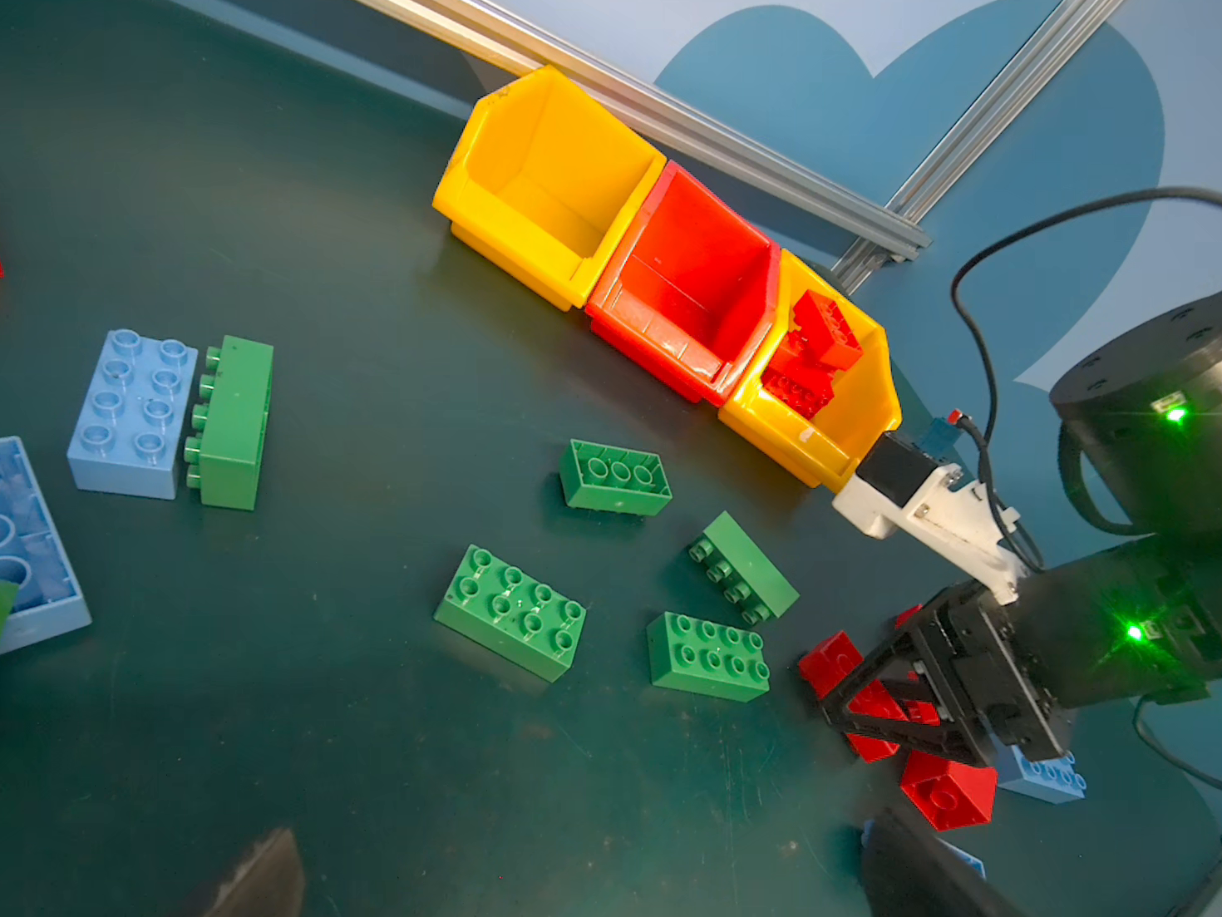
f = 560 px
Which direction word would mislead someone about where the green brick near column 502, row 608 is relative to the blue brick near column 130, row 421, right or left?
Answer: Left.
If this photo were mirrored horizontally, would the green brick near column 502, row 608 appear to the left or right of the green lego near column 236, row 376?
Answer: Left.
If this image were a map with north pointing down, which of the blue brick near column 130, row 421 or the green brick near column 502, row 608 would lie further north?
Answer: The green brick.
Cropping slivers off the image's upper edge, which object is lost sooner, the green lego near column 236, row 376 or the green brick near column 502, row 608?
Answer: The green lego.
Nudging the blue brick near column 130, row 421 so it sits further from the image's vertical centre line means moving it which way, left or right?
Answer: Left.
